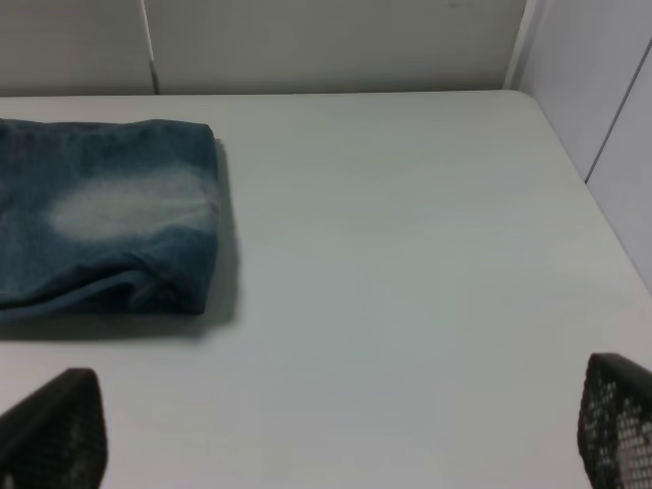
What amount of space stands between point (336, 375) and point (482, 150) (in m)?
0.309

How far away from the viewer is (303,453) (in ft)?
1.287

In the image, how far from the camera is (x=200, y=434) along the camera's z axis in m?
0.398

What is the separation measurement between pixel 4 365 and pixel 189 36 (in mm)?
388

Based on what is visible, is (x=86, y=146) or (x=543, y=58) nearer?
(x=86, y=146)

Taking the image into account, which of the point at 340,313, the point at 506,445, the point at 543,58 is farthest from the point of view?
the point at 543,58

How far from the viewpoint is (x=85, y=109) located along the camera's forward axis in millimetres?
647

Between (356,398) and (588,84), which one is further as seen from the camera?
(588,84)

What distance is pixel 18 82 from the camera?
0.682m

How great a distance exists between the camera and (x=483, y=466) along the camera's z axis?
15.42 inches

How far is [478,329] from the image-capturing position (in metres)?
0.468

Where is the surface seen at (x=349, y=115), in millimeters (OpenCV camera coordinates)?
(23, -138, 658)

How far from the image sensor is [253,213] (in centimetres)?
54.4

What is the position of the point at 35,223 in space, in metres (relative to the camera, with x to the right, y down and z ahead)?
(-0.235, -0.018, 0.503)

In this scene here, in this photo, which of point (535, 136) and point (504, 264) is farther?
point (535, 136)

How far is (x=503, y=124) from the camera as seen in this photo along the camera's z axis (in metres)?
0.662

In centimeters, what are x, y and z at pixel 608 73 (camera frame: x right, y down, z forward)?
(24.5, -15.1, 54.9)

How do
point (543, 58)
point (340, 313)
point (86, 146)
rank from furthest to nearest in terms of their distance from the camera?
point (543, 58) → point (86, 146) → point (340, 313)

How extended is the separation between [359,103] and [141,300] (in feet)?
1.126

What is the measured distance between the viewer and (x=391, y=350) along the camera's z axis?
45.0 centimetres

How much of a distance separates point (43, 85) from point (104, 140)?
170 millimetres

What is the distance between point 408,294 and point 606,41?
290mm

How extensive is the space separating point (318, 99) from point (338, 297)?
279mm
